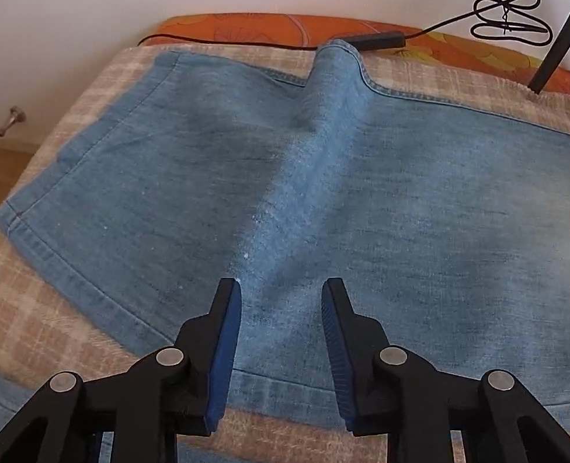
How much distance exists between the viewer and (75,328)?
7.34 inches

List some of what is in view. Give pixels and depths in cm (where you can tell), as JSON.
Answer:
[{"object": "black cable", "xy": [493, 25]}, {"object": "checked blanket", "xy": [14, 309], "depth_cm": 19.2}]

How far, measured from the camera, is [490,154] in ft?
0.772

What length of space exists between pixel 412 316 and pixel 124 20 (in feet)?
1.615

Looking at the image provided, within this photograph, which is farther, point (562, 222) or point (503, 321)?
point (562, 222)

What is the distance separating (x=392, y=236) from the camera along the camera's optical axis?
0.207m

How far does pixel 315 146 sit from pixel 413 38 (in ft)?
0.684

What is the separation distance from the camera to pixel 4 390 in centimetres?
14.4

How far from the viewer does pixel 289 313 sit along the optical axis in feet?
0.605

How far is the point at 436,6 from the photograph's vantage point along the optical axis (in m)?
0.302

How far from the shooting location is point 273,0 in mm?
344

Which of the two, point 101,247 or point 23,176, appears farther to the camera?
point 23,176

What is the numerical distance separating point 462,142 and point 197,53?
0.870 ft

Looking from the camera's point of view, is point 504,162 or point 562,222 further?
point 504,162

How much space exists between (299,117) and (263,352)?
0.151m

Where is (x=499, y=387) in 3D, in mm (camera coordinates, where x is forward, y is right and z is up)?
(65, 48, -37)

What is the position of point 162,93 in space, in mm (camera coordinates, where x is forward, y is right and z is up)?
(293, -110, 121)

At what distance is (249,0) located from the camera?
0.350 meters
